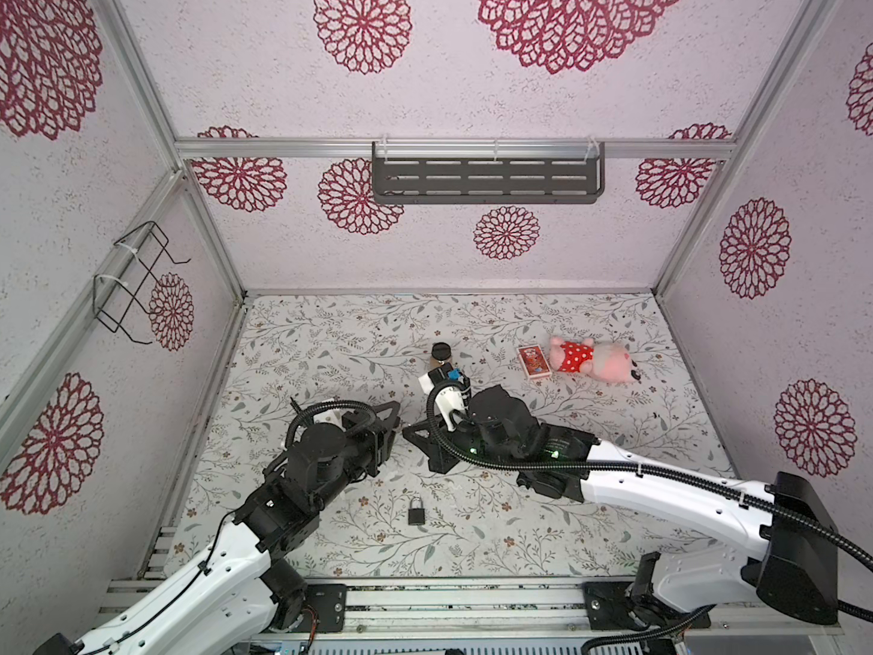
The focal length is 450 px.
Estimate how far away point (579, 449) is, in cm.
54.1
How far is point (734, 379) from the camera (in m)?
0.998
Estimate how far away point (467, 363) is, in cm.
109.0
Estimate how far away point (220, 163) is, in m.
0.984
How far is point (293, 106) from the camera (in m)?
0.894
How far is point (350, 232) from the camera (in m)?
1.131
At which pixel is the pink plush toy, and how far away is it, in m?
(612, 362), 1.008 m
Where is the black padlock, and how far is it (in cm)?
(414, 516), 85.0 cm
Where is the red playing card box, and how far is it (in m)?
(532, 358), 1.070 m
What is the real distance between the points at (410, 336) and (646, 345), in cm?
59.8
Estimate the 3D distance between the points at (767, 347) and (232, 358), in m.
1.200
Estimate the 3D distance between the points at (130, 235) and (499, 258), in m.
0.839
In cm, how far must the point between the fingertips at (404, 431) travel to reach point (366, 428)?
8.7
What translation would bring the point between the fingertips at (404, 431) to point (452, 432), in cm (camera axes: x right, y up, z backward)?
7.3, 1.6, 7.8
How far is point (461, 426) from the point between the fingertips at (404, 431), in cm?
11.7
